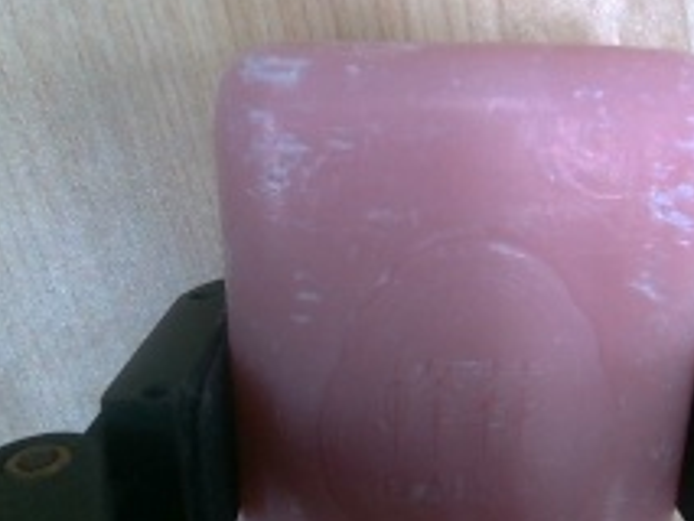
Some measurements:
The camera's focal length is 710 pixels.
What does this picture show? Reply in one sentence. A pink, rounded-corner block with a faint oval imprint is seen close up between dark gripper parts, over a light wood-grain surface.
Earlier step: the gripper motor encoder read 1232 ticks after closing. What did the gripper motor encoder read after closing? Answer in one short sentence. It read 1232 ticks.
Camera-wise, the surface at (239, 431) or the surface at (161, 310), which is closer? the surface at (239, 431)
Are the camera and the pink soap bar at (467, 356) less than 2 inches apart? Write 1 for yes and 0 for no. 0
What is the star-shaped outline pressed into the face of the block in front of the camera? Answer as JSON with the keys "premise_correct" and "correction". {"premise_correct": false, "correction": "The outline pressed into the block is rounded, like an oval, not star-shaped."}
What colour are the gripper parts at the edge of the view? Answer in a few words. Black or very dark
Which of the surface at (151, 66) and the surface at (575, 356) is at the front, depth-wise? the surface at (575, 356)
